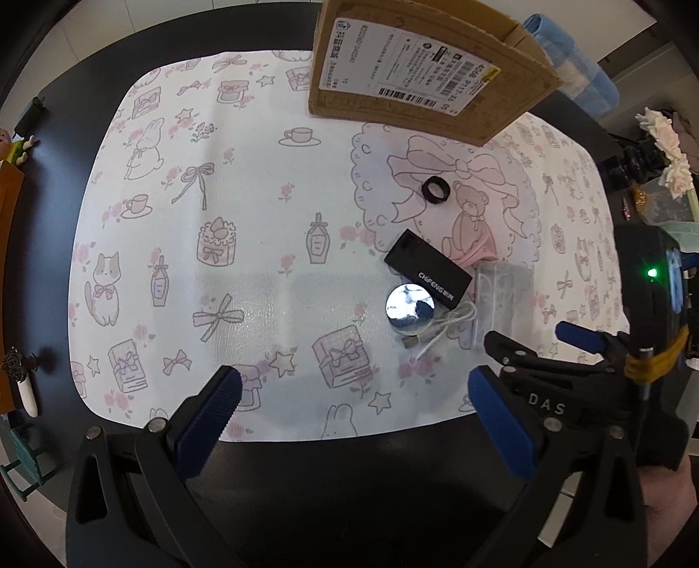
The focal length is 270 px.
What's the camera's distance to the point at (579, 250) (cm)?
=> 27.0
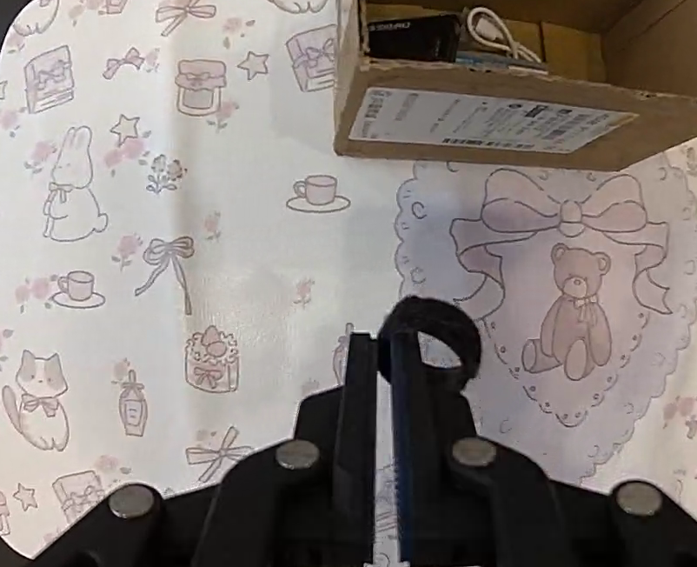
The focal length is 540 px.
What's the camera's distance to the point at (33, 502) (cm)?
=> 28.0
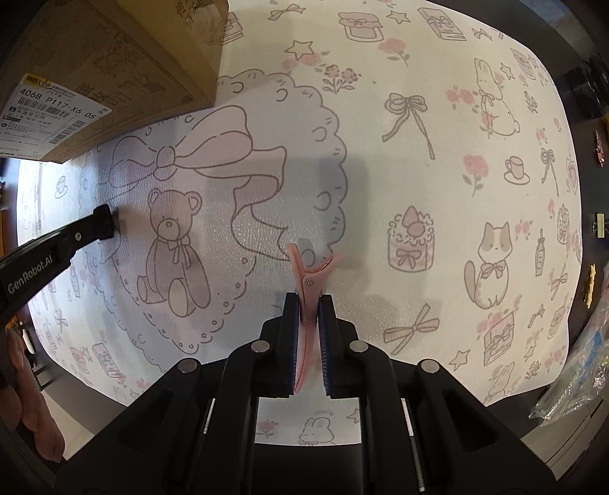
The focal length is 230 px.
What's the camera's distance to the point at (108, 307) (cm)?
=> 13.5
